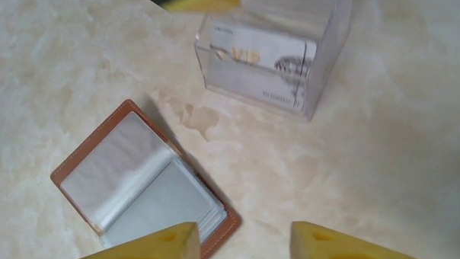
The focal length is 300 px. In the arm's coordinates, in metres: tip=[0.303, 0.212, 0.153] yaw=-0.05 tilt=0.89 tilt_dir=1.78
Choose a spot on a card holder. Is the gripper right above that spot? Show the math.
Card holder: pixel (127, 180)
Going straight down, the gripper lands at: (303, 241)
Offset right in the image ≈ -0.148 m
Offset up in the image ≈ 0.053 m
Image right, in the arm's axes = (cos(yaw), sin(yaw)) = (cos(-0.05), sin(-0.05)) = (0.999, -0.050)
Image up, in the arm's axes = (-sin(yaw), cos(yaw)) = (0.050, 0.999)
Move = offset right × image right + offset up × image up = -0.148 × (0.999, -0.050) + 0.053 × (0.050, 0.999) = (-0.145, 0.060) m
New position = tip + move = (0.303, 0.212) + (-0.145, 0.060) = (0.158, 0.272) m
Length of the move = √((-0.145)² + 0.060²) = 0.157 m
Lined up (within 0.02 m)? 0.157 ≥ 0.02, so no
